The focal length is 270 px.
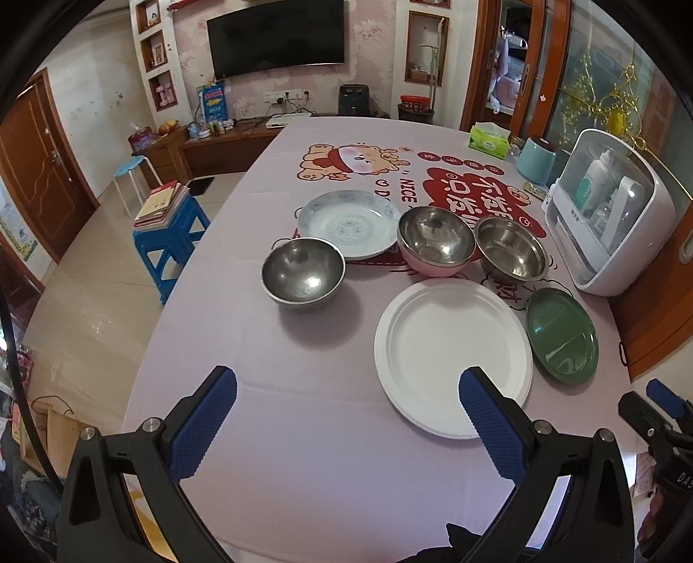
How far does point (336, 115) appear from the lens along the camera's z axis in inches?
70.77

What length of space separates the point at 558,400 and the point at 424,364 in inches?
8.70

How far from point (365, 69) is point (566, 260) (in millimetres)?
1992

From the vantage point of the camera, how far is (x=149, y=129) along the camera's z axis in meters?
1.564

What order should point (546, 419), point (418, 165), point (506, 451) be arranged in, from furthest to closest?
point (418, 165) > point (546, 419) > point (506, 451)

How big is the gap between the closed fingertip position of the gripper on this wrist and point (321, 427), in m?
0.187

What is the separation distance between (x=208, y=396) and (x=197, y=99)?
8.956 feet

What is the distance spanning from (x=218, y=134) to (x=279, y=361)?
7.447 feet

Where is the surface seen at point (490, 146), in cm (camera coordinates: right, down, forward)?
(46.1, -47.0, 65.9)

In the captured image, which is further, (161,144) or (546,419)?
(161,144)

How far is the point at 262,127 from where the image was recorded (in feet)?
5.675

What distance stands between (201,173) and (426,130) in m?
2.085

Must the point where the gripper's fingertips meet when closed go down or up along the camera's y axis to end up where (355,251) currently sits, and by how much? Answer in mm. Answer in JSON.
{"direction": "up", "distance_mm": 101}

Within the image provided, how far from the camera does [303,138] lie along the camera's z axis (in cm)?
70.4

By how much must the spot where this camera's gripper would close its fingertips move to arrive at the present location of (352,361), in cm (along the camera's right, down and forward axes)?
(0.9, 4.9, 19.1)

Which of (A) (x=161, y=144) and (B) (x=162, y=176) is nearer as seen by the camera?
(A) (x=161, y=144)

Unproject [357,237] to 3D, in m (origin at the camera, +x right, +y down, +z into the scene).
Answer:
(0.021, -0.095, 0.439)

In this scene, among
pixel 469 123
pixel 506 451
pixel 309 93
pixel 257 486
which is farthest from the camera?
pixel 309 93

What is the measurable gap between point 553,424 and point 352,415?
0.284m

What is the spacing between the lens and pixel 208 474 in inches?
9.17

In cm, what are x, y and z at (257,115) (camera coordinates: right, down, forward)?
(-77.5, -158.2, 188.8)

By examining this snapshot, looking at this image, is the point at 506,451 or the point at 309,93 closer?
the point at 506,451

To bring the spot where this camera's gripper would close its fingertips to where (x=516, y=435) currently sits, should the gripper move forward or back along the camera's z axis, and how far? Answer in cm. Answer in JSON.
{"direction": "back", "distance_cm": 6.8}

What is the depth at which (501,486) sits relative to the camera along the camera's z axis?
21.4 centimetres

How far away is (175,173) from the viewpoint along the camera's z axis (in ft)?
6.055

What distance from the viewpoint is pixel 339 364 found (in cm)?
32.0

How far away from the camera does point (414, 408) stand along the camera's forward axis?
0.907 feet
